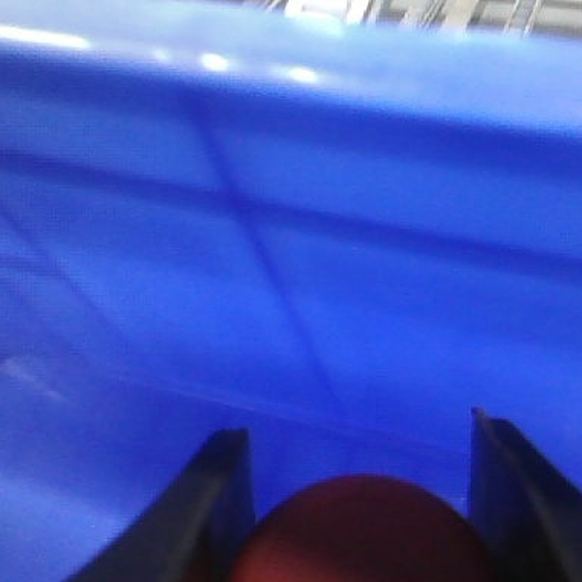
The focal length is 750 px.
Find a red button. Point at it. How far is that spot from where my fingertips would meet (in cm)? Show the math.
Where the fingertips would meet: pixel (365, 482), depth ≈ 11.7 cm
Red button: pixel (362, 569), depth ≈ 8.7 cm
Forward = object depth − fingertip depth = 8.7 − 11.7 = -3.0 cm
Right of the fingertips ≈ -0.1 cm
Down from the fingertips ≈ 0.2 cm
Straight-line distance = √(forward² + right² + down²) = √((-3.0)² + (-0.1)² + 0.2²) = 3.0 cm
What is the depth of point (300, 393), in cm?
21.9
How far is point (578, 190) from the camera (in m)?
0.105
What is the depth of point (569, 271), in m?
0.123
